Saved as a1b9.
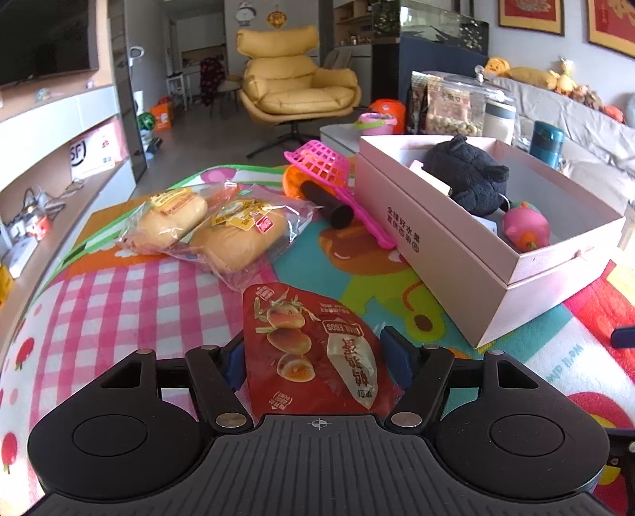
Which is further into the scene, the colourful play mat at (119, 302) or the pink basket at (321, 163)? pink basket
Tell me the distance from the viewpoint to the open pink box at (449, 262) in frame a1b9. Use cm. 16.7
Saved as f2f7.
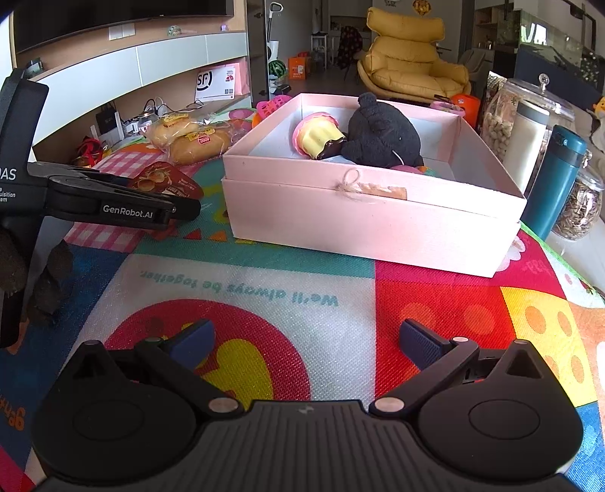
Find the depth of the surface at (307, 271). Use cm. 18.7
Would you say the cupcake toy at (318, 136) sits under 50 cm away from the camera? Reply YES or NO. YES
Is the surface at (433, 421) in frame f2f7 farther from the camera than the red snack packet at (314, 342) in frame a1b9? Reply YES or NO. NO
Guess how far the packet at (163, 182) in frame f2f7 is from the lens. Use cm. 22.8
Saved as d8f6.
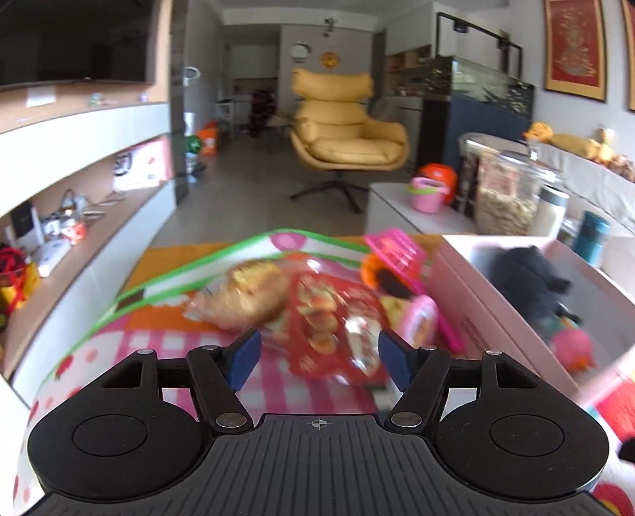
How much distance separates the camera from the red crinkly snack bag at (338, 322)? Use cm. 19.0
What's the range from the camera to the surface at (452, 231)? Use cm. 77.9
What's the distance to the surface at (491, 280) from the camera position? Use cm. 27.5
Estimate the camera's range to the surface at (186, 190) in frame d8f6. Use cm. 221.1
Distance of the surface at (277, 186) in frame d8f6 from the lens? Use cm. 238.8
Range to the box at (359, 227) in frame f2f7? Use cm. 17.6
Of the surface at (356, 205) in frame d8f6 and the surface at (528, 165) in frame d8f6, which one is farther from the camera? surface at (356, 205) in frame d8f6
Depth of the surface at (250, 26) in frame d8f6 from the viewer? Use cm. 390.7
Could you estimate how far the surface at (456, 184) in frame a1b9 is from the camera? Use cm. 24.2
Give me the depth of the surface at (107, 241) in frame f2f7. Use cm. 21.4
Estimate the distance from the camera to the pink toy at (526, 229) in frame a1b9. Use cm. 20.9
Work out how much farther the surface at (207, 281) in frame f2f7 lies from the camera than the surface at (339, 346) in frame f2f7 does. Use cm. 3.5
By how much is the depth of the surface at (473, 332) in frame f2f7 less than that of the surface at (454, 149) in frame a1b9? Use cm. 9.5
